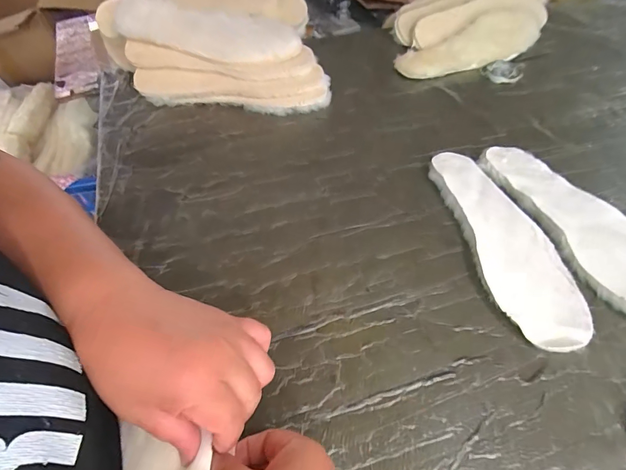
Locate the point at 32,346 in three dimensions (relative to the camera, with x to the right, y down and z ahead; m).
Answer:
(-0.148, 0.059, 0.203)

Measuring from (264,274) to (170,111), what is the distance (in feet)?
1.100

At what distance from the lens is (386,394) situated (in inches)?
12.55

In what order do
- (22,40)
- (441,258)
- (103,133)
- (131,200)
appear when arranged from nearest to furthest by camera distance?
1. (441,258)
2. (131,200)
3. (103,133)
4. (22,40)

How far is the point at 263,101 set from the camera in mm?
563

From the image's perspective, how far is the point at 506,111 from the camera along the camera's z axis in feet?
1.883

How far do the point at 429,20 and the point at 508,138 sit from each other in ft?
0.929

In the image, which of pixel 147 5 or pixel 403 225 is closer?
pixel 403 225

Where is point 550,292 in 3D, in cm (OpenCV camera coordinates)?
(23.8, 5.7, 36.6)

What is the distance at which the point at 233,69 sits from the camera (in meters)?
0.557

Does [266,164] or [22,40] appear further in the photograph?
[22,40]

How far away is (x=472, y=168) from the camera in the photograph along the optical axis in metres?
0.474

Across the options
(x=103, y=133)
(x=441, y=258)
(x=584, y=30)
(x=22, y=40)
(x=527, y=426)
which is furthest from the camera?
(x=22, y=40)

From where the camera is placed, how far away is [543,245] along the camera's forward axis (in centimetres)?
40.0

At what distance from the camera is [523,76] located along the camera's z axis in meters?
0.627

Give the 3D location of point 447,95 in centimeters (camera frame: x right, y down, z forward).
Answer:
(22.2, -22.9, 60.9)

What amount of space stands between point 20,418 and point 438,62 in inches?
27.15

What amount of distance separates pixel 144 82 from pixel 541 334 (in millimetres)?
605

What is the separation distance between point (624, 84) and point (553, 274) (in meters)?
0.441

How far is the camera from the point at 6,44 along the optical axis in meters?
0.982

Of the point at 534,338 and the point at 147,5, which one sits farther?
the point at 147,5

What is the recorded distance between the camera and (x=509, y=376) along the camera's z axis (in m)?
0.327

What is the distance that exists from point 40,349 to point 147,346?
0.053 metres
